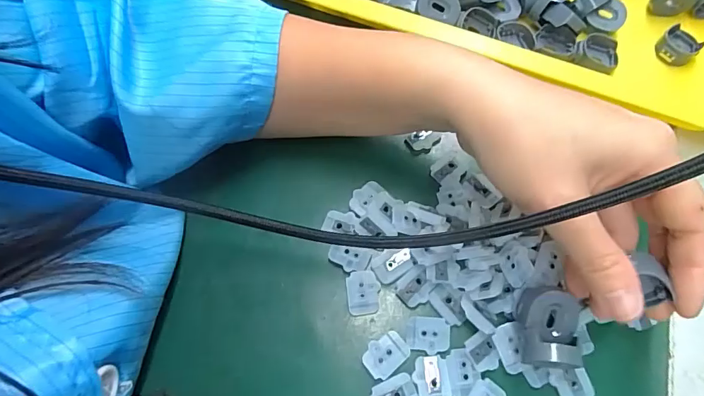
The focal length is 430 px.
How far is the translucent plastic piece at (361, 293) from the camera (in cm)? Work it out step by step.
Opposite edges: (363, 270), (363, 316)
Actual size ~ 2.4 cm
Apparent size = 316 - 270 = 46 px
Depth = focal length * actual size / apparent size = 430 * 2.4 / 46 = 22.4 cm
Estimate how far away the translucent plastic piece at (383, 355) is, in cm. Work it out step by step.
Opposite edges: (368, 372), (404, 339)
Actual size ~ 2.3 cm
Apparent size = sqrt((404 - 368)**2 + (372 - 339)**2) = 49 px
Depth = focal length * actual size / apparent size = 430 * 2.3 / 49 = 20.2 cm
